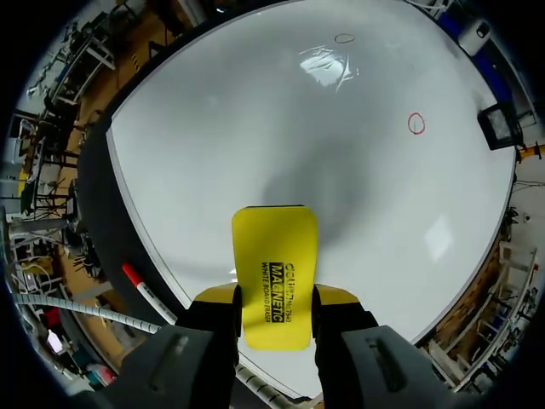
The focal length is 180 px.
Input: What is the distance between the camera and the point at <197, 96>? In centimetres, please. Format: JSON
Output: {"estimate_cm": 16.7}
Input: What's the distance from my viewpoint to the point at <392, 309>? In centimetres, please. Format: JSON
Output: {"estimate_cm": 15.6}
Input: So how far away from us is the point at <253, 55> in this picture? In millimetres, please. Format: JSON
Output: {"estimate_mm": 161}
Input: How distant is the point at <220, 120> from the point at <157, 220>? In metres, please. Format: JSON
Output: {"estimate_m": 0.131}
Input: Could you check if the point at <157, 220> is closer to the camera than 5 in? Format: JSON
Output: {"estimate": false}
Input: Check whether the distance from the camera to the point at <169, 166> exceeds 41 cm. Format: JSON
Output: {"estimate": false}
